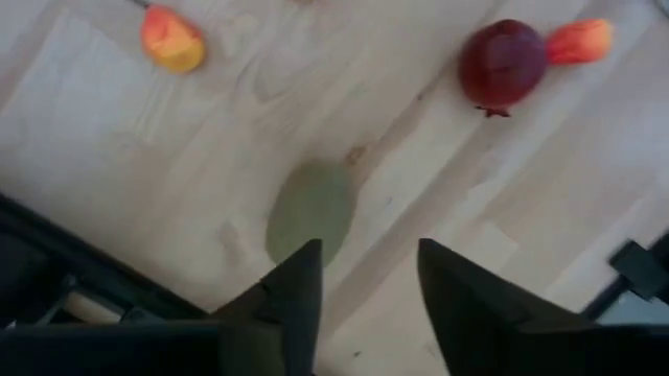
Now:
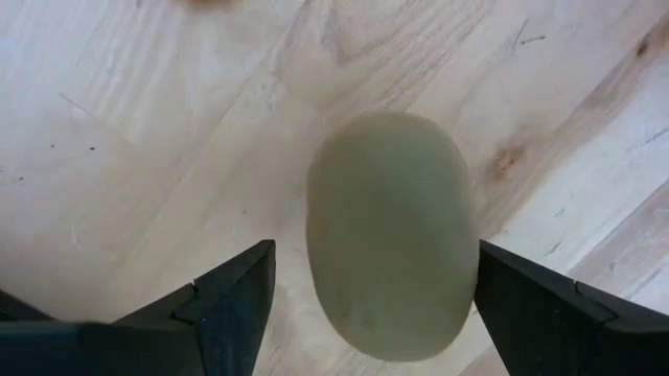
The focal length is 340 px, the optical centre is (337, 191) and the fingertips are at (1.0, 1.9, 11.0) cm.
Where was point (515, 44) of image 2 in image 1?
[354, 93]
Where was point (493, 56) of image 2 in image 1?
[343, 99]
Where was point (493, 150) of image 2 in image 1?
[348, 149]
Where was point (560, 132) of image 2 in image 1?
[383, 140]
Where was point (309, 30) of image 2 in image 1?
[245, 85]
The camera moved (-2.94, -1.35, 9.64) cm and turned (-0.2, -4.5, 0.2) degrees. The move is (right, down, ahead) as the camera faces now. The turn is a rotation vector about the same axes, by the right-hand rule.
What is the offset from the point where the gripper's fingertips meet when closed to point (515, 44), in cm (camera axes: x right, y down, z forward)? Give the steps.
Same point in image 1: (354, 93)
Lens distortion: small
Corrected for the turn = (354, 93) rotated by (0.2, 4.5, -0.2) degrees = (381, 91)
Shift in x = 381 − 515 = -134 px
Pixels from centre = 381 − 337 = 44 px
Depth = (focal length × move right − pixels from centre × move ahead) / shift = (340 × (-2.94) − 44 × 9.64) / (-134) = (-999.6 − 424.16) / (-134) = -1423.76 / (-134) = 10.6 cm
Right of the camera = (x − centre x) × depth / focal length = (515 − 337) × 10.6 / 340 = 5.5 cm
Down from the camera = (y − centre y) × depth / focal length = (44 − 191) × 10.6 / 340 = -4.6 cm
From the fingertips = (right, down, depth) − fingertips = (5.5, -4.6, 10.6) − (1.0, 1.9, 11.0) = (4.5, -6.5, -0.4) cm
Between the fingers? no
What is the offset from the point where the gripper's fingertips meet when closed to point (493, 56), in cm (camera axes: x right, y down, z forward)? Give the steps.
Same point in image 1: (343, 99)
Lens distortion: small
Corrected for the turn = (343, 99) rotated by (0.2, 4.5, -0.2) degrees = (369, 97)
Shift in x = 369 − 493 = -124 px
Pixels from centre = 369 − 337 = 32 px
Depth = (focal length × move right − pixels from centre × move ahead) / shift = (340 × (-2.94) − 32 × 9.64) / (-124) = (-999.6 − 308.48) / (-124) = -1308.08 / (-124) = 10.5 cm
Right of the camera = (x − centre x) × depth / focal length = (493 − 337) × 10.5 / 340 = 4.8 cm
Down from the camera = (y − centre y) × depth / focal length = (56 − 191) × 10.5 / 340 = -4.2 cm
From the fingertips = (right, down, depth) − fingertips = (4.8, -4.2, 10.5) − (1.0, 1.9, 11.0) = (3.8, -6.1, -0.5) cm
Between the fingers? no
